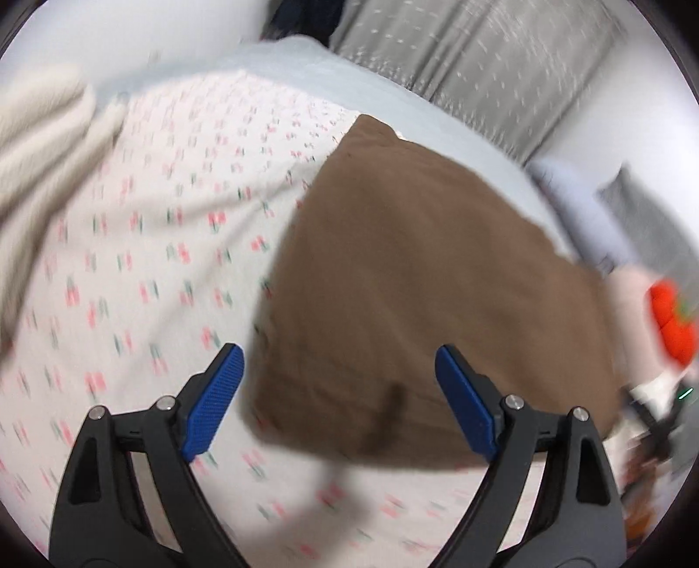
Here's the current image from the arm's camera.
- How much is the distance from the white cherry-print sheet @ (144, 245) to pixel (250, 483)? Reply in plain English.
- The distance separating the white cherry-print sheet @ (144, 245) and pixel (250, 483) is roughly 168 millimeters.
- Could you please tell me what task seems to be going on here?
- The gripper seems to be approaching a piece of cloth on a bed, perhaps to fold or pick it up.
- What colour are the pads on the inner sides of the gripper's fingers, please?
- The pads are blue.
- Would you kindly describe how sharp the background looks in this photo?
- Blurry and out of focus.
